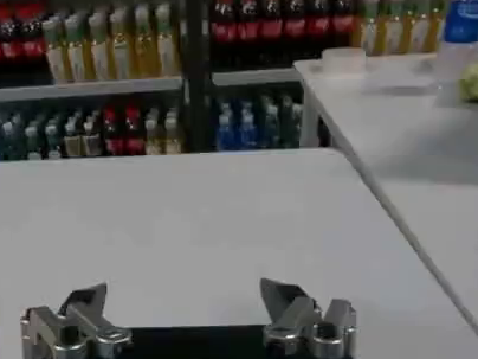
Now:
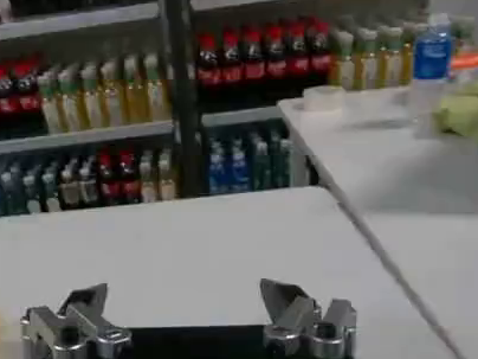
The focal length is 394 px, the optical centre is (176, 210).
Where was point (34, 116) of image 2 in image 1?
[38, 64]
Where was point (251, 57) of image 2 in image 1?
[269, 13]
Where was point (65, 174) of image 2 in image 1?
[69, 127]
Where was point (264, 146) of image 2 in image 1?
[275, 110]
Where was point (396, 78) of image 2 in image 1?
[420, 45]
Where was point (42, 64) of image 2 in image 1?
[48, 8]
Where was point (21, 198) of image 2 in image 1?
[22, 149]
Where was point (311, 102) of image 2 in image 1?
[330, 64]
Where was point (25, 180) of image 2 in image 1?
[27, 131]
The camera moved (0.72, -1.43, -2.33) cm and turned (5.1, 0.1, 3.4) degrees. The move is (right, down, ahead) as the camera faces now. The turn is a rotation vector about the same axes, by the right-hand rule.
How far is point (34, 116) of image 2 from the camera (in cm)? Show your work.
In image 1: (38, 64)
Lens distortion: small
Without the rotation = (38, 64) rotated by (-5.1, -0.1, -3.4) degrees = (34, 111)
Shift in y = 111 - 116 = -5 px, too small to triangulate
Estimated depth ≈ 137.6 cm
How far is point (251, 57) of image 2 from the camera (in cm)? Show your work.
In image 1: (269, 13)
Lens distortion: small
Without the rotation = (269, 13) rotated by (-5.1, -0.1, -3.4) degrees = (254, 50)
Shift in y = 50 - 57 = -7 px, too small to triangulate
Estimated depth ≈ 126.2 cm
